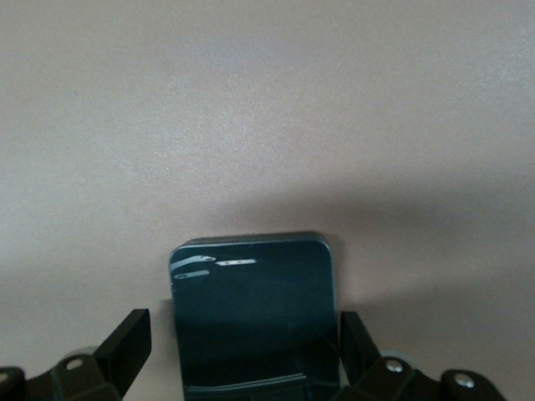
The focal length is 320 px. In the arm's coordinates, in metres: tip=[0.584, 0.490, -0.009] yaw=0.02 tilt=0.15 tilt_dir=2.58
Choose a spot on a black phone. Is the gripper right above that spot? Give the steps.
Black phone: pixel (256, 317)
Spot straight below the gripper: (248, 319)
Gap right in the picture ≈ 0.007 m
Gap up in the picture ≈ 0.008 m
Picture right, in the arm's axes = (cos(yaw), sin(yaw)) = (cos(0.02), sin(0.02)) = (1.000, 0.020)
Picture up, in the arm's axes = (-sin(yaw), cos(yaw)) = (-0.020, 1.000)
Move = gap right × picture right + gap up × picture up = 0.007 × (1.000, 0.020) + 0.008 × (-0.020, 1.000) = (0.007, 0.008) m
New position = tip + move = (0.584, 0.490) + (0.007, 0.008) = (0.591, 0.498) m
Distance to move = √(0.007² + 0.008²) = 0.011 m
Lined up (within 0.02 m)? 0.011 < 0.02, so yes
